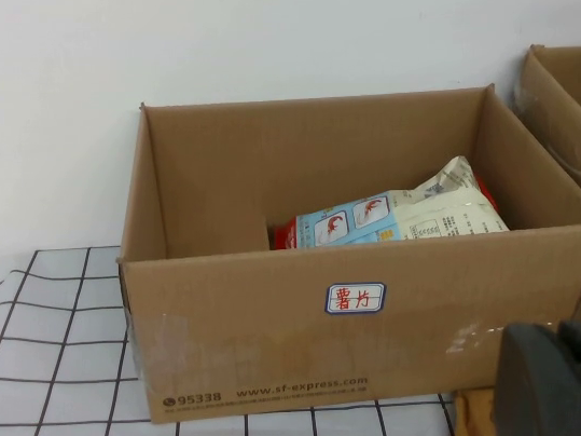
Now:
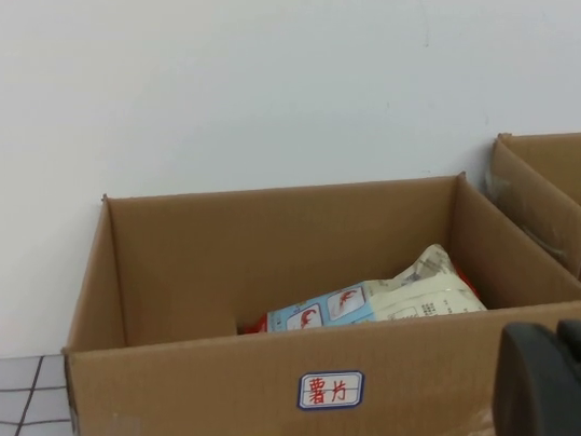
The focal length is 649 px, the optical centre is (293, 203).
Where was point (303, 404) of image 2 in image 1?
[330, 309]
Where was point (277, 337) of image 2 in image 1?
[307, 253]
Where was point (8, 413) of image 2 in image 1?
[61, 300]
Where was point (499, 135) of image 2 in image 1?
[532, 46]
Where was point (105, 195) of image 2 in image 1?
[142, 104]
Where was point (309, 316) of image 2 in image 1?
[336, 223]
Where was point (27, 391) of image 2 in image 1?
[77, 279]
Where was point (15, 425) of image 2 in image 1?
[69, 311]
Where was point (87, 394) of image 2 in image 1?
[140, 297]
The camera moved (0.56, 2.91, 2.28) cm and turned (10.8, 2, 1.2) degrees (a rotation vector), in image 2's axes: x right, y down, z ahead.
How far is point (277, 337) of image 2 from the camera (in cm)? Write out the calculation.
Same point in image 1: (307, 253)
Lens distortion: small
Without the rotation = (307, 253) rotated by (-10.8, -2, -1.2) degrees = (287, 379)
Parallax in y = 379 - 337 = 42 px
Pixels from centre = 379 - 203 = 176 px
Depth = (focal length * move down - pixels from centre * move ahead) / parallax = (649 * 2.91 - 176 * 2.28) / 42 = (1888.59 - 401.28) / 42 = 1487.31 / 42 = 35.4 cm
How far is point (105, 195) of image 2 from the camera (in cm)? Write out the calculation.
Same point in image 1: (142, 104)
Lens distortion: small
Without the rotation = (142, 104) rotated by (-10.8, -2, -1.2) degrees = (119, 230)
Parallax in y = 230 - 195 = 35 px
Pixels from centre = 230 - 203 = 27 px
Depth = (focal length * move down - pixels from centre * move ahead) / parallax = (649 * 2.91 - 27 * 2.28) / 35 = (1888.59 - 61.56) / 35 = 1827.03 / 35 = 52.2 cm
